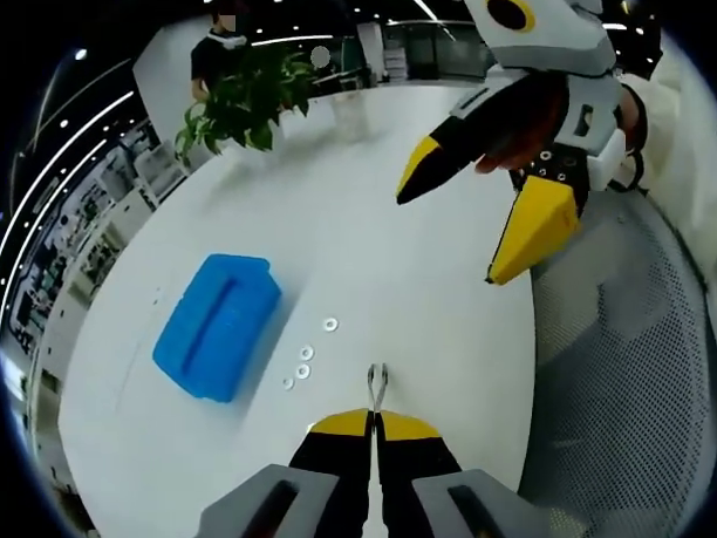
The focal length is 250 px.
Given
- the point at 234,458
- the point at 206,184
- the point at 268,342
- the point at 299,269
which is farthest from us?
the point at 206,184

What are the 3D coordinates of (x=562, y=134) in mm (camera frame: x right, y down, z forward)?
(90, -65, 71)

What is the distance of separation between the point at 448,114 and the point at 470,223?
593 millimetres

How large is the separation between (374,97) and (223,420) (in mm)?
1287

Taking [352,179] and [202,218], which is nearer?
[352,179]

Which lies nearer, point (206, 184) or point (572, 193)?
point (572, 193)

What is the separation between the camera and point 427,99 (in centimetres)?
86.0

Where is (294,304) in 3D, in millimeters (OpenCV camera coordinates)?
(-76, 41, 284)

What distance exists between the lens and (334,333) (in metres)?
0.249

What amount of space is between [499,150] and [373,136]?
21.27 inches

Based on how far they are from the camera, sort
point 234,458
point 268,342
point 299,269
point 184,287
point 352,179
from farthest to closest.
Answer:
1. point 352,179
2. point 184,287
3. point 299,269
4. point 268,342
5. point 234,458

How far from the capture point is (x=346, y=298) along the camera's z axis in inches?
10.80

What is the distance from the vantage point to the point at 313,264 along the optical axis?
320 mm

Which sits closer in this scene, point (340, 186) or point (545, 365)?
point (545, 365)

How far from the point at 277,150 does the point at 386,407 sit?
0.746m

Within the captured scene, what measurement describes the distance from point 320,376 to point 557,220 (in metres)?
0.224

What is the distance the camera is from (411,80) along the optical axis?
4.094 meters

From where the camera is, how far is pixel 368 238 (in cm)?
32.9

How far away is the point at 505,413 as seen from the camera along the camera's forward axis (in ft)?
0.524

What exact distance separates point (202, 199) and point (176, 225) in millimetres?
106

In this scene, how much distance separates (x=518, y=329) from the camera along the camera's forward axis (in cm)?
20.6

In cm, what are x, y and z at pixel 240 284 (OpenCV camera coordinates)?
(-16.7, 1.9, 32.2)

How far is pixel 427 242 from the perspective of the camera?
30.6 cm
